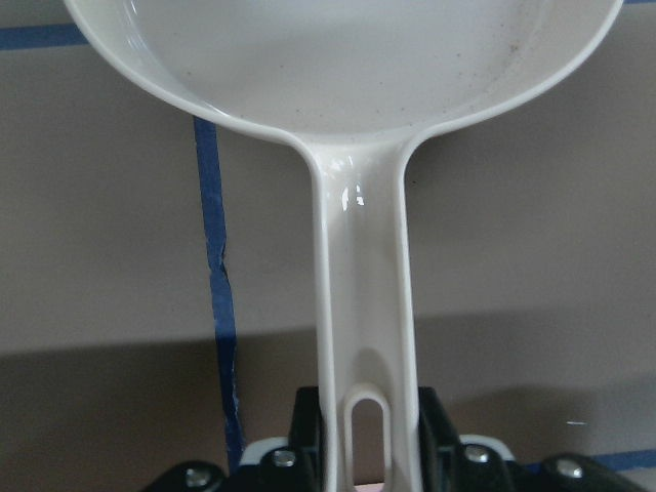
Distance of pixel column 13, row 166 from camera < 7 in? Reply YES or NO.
NO.

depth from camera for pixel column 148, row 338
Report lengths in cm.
About 24.1 cm.

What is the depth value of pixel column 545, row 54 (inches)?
About 7.5 in.

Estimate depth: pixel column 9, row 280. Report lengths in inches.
About 9.4 in.

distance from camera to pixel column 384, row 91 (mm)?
About 208 mm.

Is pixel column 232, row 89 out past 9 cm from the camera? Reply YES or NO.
YES.

